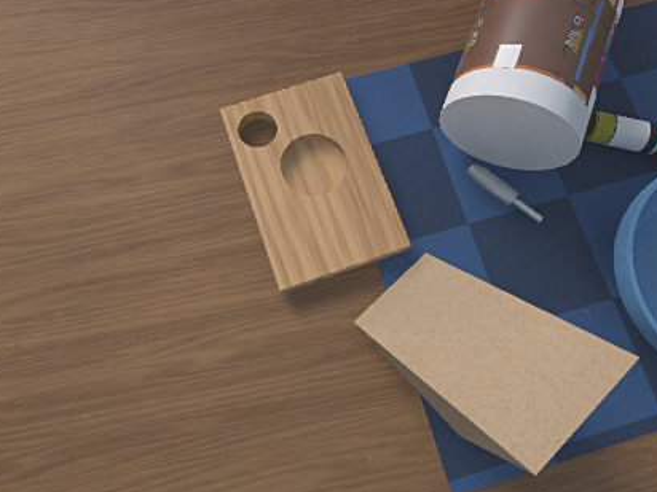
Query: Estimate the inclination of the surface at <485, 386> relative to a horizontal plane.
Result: about 51 deg
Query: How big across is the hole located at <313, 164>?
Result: about 3.5 centimeters
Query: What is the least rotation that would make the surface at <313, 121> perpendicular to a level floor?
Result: about 90 deg
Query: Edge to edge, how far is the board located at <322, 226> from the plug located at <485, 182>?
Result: about 4.4 centimeters
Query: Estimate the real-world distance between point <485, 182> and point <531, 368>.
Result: about 11.3 centimeters
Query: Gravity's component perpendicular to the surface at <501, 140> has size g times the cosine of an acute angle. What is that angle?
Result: about 90 deg
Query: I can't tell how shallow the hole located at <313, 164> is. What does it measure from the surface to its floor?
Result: about 0.7 centimeters
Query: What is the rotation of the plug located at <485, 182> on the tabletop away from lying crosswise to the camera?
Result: about 39 deg
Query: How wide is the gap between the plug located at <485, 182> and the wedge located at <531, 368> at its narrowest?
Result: about 4.7 centimeters
